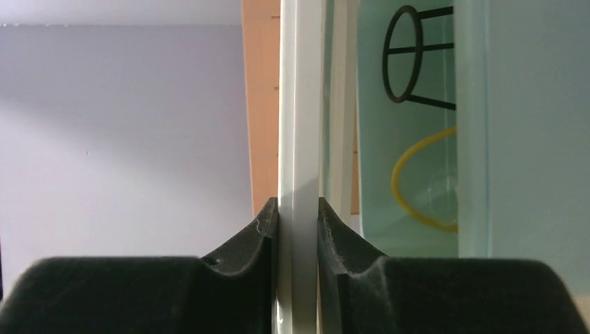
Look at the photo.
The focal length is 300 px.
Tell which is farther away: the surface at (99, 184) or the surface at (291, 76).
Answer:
surface at (99, 184)
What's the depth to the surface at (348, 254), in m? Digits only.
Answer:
0.079
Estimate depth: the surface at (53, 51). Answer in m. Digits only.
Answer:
0.664
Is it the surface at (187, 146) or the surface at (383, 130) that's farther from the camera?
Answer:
surface at (187, 146)
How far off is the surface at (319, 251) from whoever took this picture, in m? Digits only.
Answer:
0.082
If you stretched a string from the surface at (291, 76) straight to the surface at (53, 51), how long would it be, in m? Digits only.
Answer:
0.811
